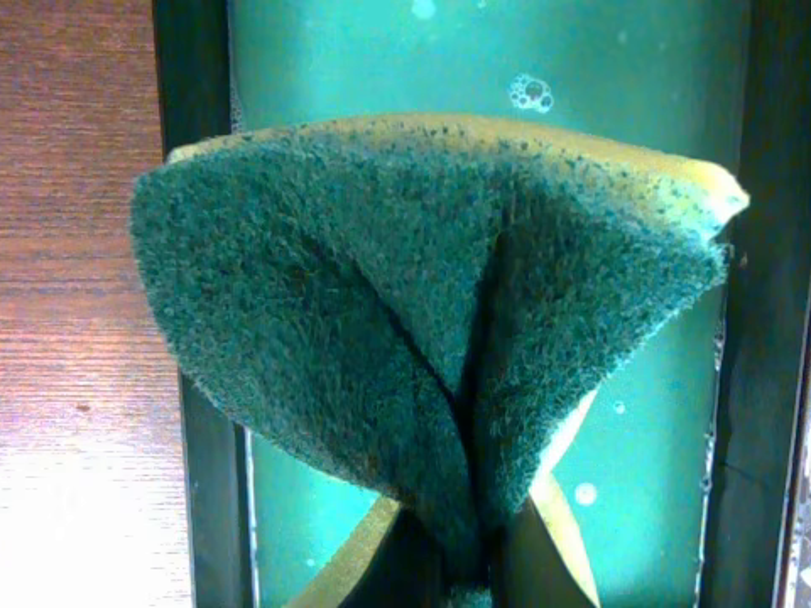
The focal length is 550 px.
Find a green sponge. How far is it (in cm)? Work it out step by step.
Location: (416, 269)
Endpoints: (263, 435), (517, 123)
Size in the image = sqrt((517 - 263)**2 + (435 - 123)**2) = 402 px
Actual size ~ 5.2 cm
Depth = focal length * actual size / size in the image = 550 * 5.2 / 402 = 7.1 cm
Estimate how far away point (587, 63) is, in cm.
18.7
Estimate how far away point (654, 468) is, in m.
0.211
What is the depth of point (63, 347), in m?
0.190
